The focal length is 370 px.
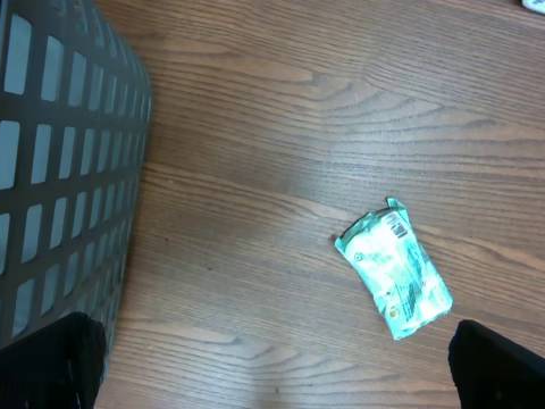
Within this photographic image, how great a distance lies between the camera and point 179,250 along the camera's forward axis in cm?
38.4

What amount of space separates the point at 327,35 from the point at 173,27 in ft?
0.49

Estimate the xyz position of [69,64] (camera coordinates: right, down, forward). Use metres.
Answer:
(-0.093, -0.064, 0.168)

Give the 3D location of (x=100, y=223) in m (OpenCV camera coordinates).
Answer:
(-0.119, 0.013, 0.256)

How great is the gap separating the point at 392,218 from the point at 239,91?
0.634 ft

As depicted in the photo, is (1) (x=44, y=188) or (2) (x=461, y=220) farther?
(2) (x=461, y=220)

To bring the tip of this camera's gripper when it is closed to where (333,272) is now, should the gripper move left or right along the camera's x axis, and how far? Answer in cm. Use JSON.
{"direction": "right", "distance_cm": 6.4}

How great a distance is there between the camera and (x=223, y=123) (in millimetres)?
366

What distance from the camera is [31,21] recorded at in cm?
13.0

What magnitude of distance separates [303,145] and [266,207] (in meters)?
0.07

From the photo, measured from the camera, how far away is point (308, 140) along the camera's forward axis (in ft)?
1.20

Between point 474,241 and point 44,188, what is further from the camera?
point 474,241

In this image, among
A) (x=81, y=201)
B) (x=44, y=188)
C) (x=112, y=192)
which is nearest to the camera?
(x=44, y=188)

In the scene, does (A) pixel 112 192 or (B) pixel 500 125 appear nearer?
(A) pixel 112 192

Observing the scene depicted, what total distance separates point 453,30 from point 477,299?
0.27 metres

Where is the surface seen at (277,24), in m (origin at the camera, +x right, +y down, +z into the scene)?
(0.005, -0.172, 0.353)

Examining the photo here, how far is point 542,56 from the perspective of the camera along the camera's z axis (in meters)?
0.35

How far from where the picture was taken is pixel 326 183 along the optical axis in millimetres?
372

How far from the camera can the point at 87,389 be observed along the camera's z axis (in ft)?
0.31

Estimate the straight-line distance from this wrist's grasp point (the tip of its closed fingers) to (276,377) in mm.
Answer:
344

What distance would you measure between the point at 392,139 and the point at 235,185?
16.3 cm

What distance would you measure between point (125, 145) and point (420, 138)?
0.896 feet

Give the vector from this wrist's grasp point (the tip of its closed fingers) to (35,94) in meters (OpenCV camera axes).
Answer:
(-0.092, -0.077, 0.048)

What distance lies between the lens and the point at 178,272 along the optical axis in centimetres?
38.8

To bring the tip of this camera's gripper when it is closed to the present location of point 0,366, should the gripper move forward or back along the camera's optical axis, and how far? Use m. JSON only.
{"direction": "back", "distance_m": 0.030}

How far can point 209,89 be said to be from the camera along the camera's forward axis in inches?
14.24

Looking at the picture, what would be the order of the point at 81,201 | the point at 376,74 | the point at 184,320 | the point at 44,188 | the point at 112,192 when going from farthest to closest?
the point at 184,320
the point at 376,74
the point at 112,192
the point at 81,201
the point at 44,188
